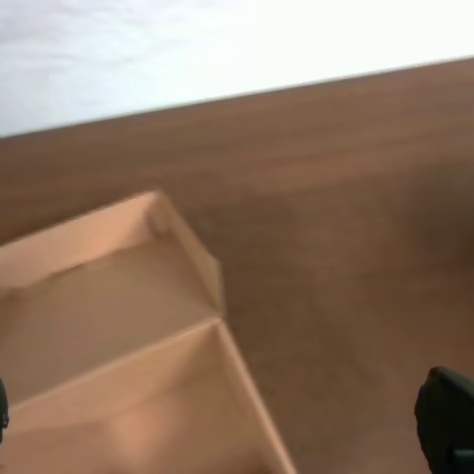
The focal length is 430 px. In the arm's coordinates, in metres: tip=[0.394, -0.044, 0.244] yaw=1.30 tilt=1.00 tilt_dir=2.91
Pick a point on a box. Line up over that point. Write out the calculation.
Box: pixel (104, 390)
Going straight down, the gripper lands at: (236, 463)
Error right in the picture ≈ -0.091 m
Error up in the picture ≈ 0.042 m
Picture right, in the arm's axes = (cos(yaw), sin(yaw)) = (cos(1.30), sin(1.30)) = (0.267, 0.964)
Picture up, in the arm's axes = (-sin(yaw), cos(yaw)) = (-0.964, 0.267)
Move = error right · picture right + error up · picture up = -0.091 · (0.267, 0.964) + 0.042 · (-0.964, 0.267) = (-0.065, -0.077) m
New position = tip + move = (0.394, -0.044) + (-0.065, -0.077) = (0.329, -0.121) m
Distance to move = √((-0.065)² + (-0.077)²) = 0.101 m
Already lined up (within 0.02 m)? 0.101 ≥ 0.02, so no
